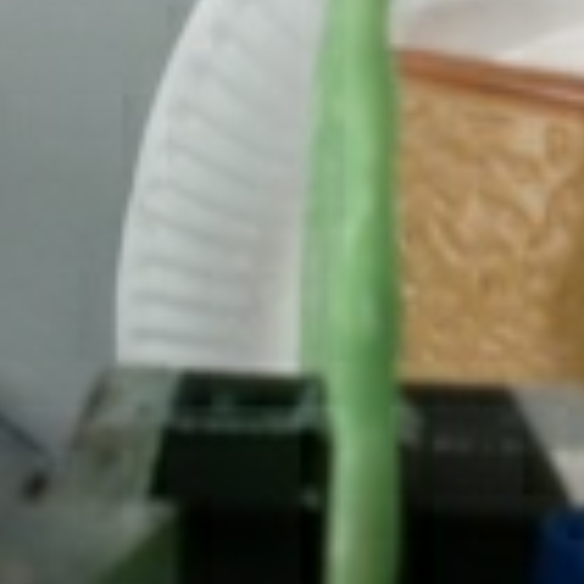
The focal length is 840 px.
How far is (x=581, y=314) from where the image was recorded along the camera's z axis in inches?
5.09

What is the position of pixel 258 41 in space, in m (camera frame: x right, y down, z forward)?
(-0.007, -0.049, 0.169)

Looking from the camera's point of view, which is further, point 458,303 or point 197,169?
point 197,169

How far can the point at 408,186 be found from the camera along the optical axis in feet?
0.48

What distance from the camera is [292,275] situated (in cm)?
18.8

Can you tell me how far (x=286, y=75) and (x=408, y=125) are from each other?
0.120 feet

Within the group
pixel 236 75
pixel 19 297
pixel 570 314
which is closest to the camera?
pixel 570 314

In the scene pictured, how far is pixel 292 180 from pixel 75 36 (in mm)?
91

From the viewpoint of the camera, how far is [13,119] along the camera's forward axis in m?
0.25

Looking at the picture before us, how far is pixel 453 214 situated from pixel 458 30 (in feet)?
0.11

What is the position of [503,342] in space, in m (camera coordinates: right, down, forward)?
(0.035, 0.008, 0.138)

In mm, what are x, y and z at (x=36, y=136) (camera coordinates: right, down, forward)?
(-74, -45, 247)

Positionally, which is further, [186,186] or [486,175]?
[186,186]

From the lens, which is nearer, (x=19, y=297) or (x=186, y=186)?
(x=186, y=186)

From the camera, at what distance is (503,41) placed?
0.15 metres

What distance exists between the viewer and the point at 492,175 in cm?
13.6

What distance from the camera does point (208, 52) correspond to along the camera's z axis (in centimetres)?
17.3

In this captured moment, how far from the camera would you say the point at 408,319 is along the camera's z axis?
14.9 cm

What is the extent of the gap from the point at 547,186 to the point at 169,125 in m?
0.09

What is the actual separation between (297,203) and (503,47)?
53 millimetres

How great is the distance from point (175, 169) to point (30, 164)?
84mm

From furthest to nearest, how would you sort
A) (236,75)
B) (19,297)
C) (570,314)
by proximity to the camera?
(19,297)
(236,75)
(570,314)

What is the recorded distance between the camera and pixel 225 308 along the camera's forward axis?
0.19m
